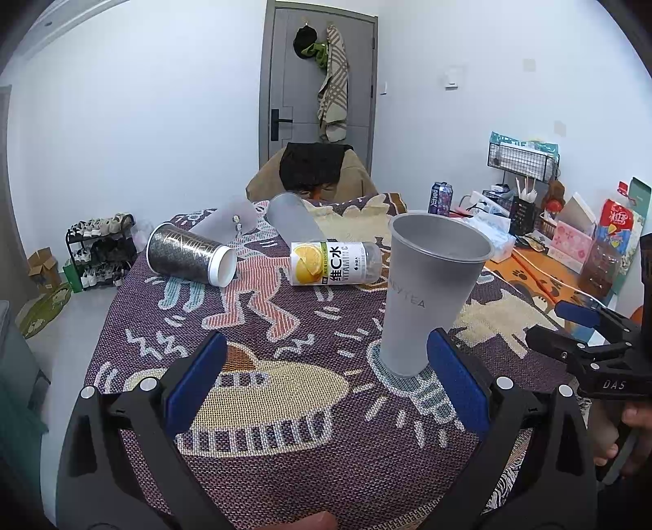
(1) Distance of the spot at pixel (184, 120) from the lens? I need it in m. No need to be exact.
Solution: 1.33 m
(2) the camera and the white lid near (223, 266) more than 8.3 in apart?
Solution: yes
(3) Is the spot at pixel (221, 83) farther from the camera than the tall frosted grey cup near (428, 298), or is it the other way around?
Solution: the spot at pixel (221, 83)
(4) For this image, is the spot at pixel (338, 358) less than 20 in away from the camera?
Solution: yes
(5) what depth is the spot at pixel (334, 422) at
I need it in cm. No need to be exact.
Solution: 19 cm
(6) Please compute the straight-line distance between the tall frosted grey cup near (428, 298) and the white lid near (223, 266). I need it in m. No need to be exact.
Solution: 0.28 m
